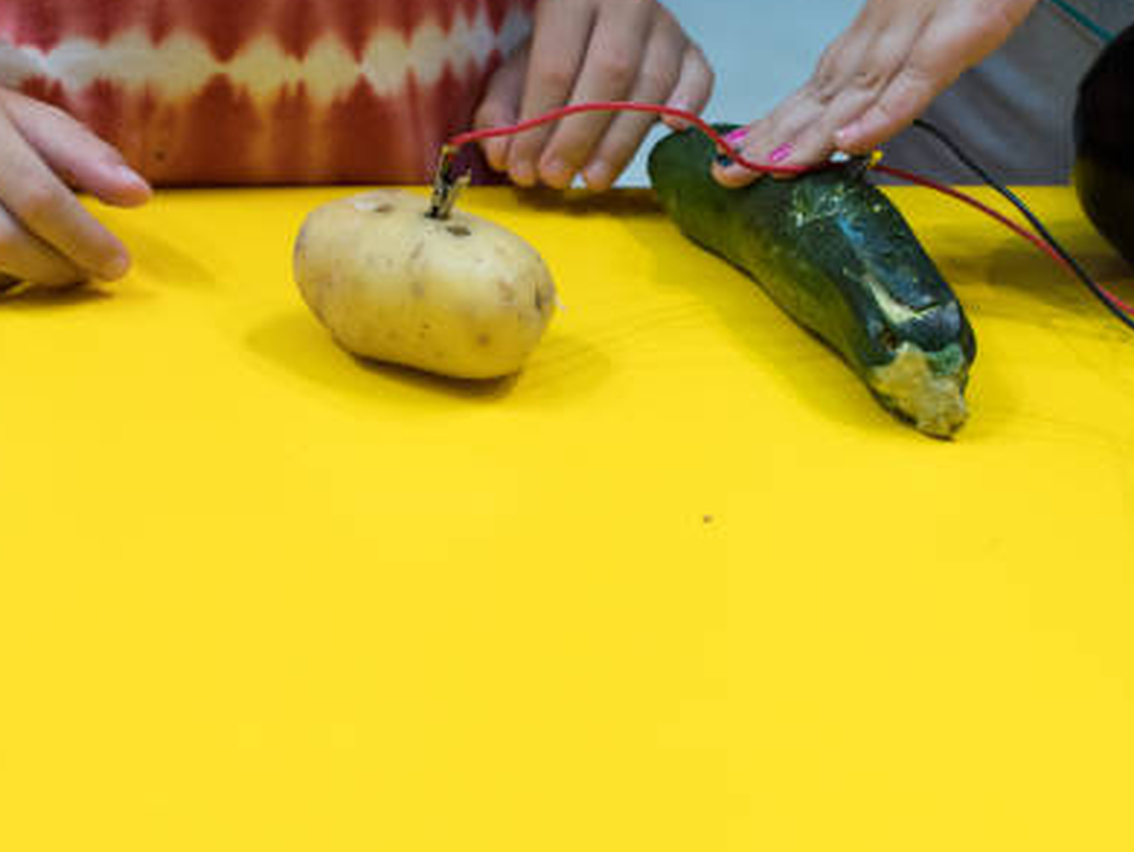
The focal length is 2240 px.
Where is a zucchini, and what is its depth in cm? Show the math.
Position in the image: (833, 274)
Opposite edges: (667, 138), (966, 379)
Size in the image = sqrt((966 - 667)**2 + (379 - 138)**2) = 384 px
Physical size ~ 13.6 cm
Distance = focal length * physical size / size in the image = 2240 * 13.6 / 384 = 79.3 cm
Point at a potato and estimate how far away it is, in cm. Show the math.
Position in the image: (423, 286)
Opposite edges: (298, 242), (548, 324)
Size in the image = sqrt((548 - 298)**2 + (324 - 242)**2) = 263 px
Physical size ~ 8.9 cm
Distance = focal length * physical size / size in the image = 2240 * 8.9 / 263 = 75.8 cm
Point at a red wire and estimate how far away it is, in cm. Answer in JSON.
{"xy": [821, 164], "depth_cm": 83.9}
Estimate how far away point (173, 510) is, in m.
0.671
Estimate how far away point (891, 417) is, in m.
0.756
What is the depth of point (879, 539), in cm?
67.1
